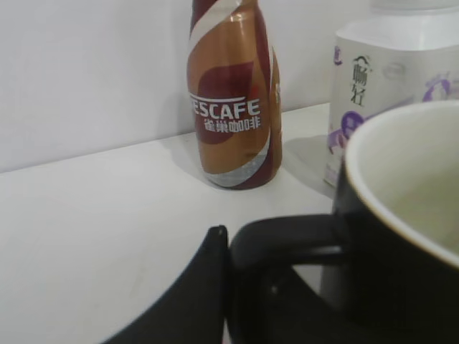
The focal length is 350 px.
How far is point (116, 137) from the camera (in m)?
0.293
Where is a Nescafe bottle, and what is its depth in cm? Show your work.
Position in the image: (233, 100)
Edges: (190, 96), (278, 91)
Span in the image = √((278 - 190)² + (96 - 91)²) = 88 px
True span ≈ 5.3 cm
Distance from the camera = focal length · true span / span in the image = 350 · 5.3 / 88 = 21.1 cm
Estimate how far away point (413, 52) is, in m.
0.148
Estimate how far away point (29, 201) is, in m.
0.240
